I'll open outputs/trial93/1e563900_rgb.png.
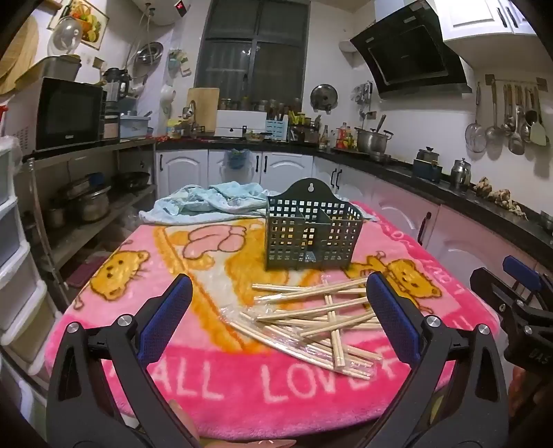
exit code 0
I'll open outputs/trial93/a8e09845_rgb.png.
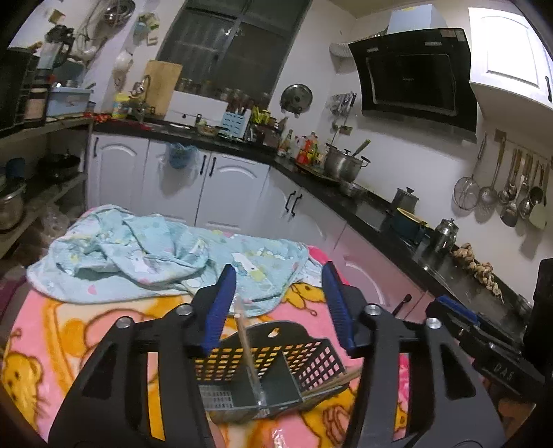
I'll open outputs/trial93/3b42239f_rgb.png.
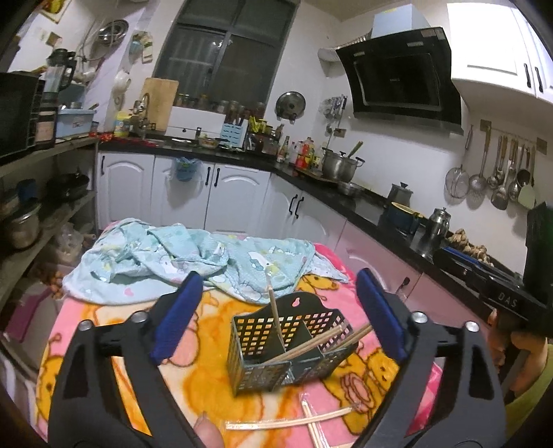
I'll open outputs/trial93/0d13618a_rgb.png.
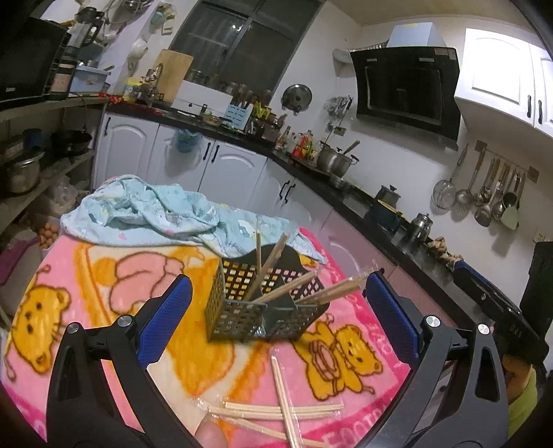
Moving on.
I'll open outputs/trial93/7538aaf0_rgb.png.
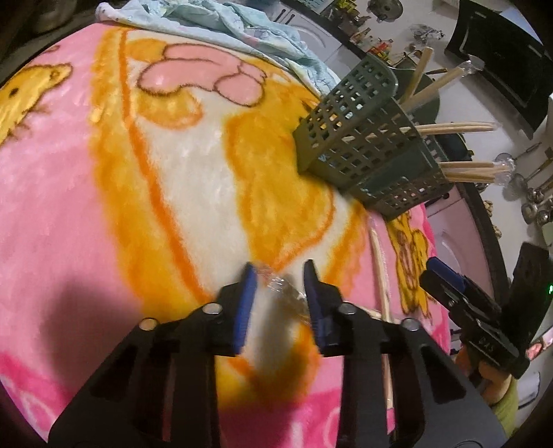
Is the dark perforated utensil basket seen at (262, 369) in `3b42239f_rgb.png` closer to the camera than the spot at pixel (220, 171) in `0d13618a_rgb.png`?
Yes

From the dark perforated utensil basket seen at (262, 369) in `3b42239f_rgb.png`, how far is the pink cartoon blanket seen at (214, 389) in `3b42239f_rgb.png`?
About 10.7 cm

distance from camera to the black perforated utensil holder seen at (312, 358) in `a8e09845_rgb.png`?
About 24.7 cm

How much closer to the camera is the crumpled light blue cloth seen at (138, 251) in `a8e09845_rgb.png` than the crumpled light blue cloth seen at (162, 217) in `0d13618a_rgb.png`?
9.5 cm

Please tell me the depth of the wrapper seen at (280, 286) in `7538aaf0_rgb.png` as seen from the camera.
About 12.6 cm

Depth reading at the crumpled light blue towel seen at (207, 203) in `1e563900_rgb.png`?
About 59.8 cm

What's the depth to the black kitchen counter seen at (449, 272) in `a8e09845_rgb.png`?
About 48.2 cm

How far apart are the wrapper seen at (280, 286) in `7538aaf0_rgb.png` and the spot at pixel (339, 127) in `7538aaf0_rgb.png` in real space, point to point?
About 12.8 cm

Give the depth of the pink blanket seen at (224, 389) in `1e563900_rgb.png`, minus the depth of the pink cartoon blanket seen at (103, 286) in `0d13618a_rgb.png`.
-9.2 cm

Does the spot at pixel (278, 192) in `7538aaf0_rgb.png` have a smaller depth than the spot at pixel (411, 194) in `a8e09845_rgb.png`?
Yes

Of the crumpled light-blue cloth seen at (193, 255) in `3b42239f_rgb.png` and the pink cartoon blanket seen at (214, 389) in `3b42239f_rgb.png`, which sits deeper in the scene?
The crumpled light-blue cloth

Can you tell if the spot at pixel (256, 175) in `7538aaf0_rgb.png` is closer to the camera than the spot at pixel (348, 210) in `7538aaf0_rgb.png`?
Yes

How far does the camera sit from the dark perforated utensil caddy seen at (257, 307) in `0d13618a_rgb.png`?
About 26.9 cm

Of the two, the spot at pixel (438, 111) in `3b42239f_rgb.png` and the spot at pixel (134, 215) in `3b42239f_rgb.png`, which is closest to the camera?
The spot at pixel (438, 111) in `3b42239f_rgb.png`

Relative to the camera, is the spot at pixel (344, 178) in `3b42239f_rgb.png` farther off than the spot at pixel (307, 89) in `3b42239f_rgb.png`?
No

